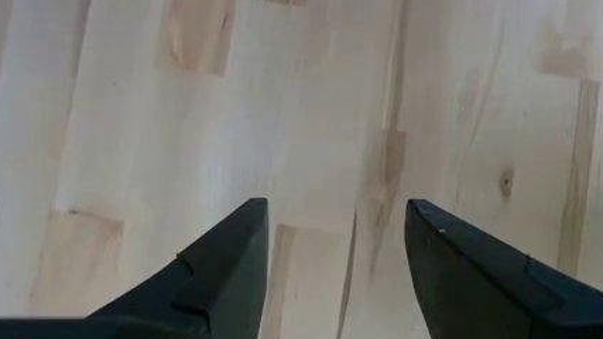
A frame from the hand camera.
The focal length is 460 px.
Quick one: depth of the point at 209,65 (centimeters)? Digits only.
26.7
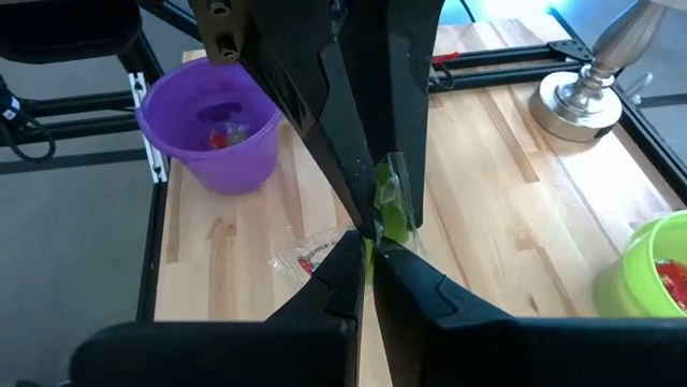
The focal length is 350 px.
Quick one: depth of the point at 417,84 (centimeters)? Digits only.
9.3
